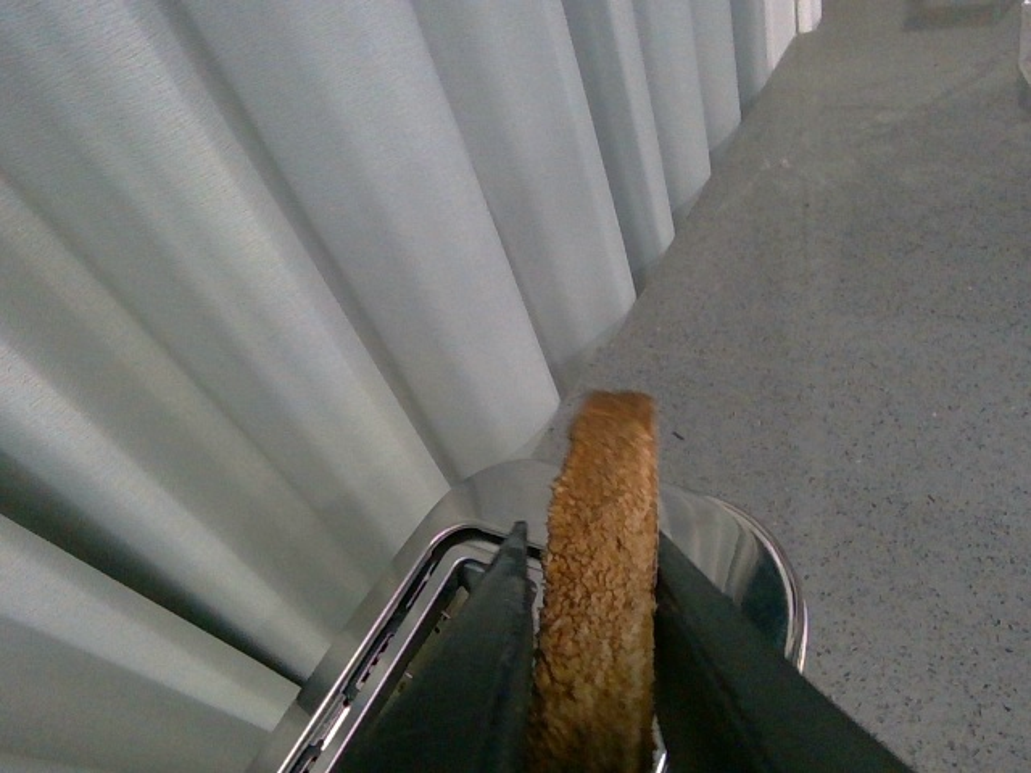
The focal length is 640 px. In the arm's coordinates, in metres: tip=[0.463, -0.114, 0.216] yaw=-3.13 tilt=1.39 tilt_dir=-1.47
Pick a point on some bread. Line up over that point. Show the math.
Bread: at (592, 712)
Where the gripper would land: (566, 537)
Offset right in the picture ≈ 0.003 m
Offset up in the picture ≈ -0.027 m
Picture right, in the arm's axes = (cos(yaw), sin(yaw)) = (cos(-3.13), sin(-3.13)) = (-1.000, -0.012)
Picture up, in the arm's axes = (-sin(yaw), cos(yaw)) = (0.012, -1.000)
Move = offset right × picture right + offset up × picture up = 0.003 × (-1.000, -0.012) + (-0.027) × (0.012, -1.000) = (-0.003, 0.027) m
Goal = tip + move = (0.463, -0.114) + (-0.003, 0.027) = (0.460, -0.087) m
Length of the move = √((-0.003)² + 0.027²) = 0.027 m
Lined up before the move (within 0.02 m)? 0.027 ≥ 0.02, so no
